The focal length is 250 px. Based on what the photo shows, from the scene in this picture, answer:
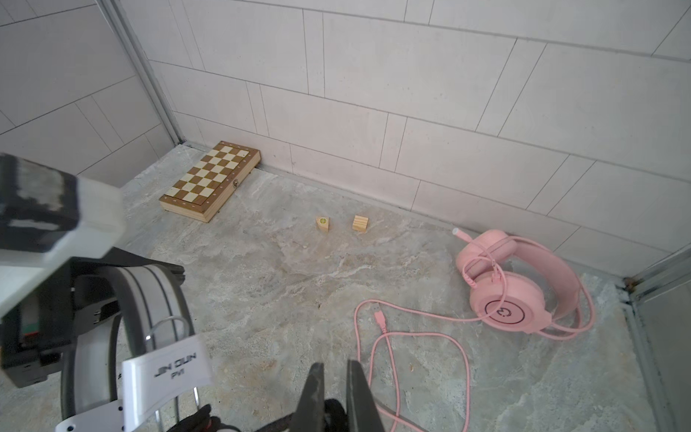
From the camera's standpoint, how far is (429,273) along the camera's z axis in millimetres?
497

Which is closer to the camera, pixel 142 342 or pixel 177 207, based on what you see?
pixel 142 342

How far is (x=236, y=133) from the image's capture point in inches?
27.31

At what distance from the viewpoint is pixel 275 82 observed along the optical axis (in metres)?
0.553

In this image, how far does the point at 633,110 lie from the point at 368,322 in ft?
1.557

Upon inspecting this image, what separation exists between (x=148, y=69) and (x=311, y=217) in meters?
0.565

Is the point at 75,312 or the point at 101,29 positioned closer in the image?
the point at 75,312

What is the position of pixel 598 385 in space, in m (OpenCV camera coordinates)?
(0.392, 0.245, 0.386)

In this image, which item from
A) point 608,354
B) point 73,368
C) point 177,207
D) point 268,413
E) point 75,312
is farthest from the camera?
point 177,207

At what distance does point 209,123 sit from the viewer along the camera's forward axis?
2.319ft

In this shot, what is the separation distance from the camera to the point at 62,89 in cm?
52.9

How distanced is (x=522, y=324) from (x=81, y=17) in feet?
3.309

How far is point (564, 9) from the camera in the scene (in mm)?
340

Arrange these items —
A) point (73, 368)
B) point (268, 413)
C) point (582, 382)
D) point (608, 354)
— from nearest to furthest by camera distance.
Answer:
point (73, 368) < point (268, 413) < point (582, 382) < point (608, 354)

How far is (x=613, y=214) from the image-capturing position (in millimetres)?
466

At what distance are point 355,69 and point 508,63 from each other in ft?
0.791

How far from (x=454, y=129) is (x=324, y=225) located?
0.306 m

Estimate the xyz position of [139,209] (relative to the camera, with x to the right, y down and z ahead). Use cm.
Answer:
(-48.7, -1.4, 57.3)

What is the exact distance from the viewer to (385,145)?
55.1cm

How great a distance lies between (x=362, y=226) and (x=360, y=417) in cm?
48.9

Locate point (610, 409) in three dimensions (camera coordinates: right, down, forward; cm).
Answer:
(39.1, 26.7, 36.7)

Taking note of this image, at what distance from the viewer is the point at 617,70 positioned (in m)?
0.356

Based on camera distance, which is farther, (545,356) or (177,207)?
(177,207)
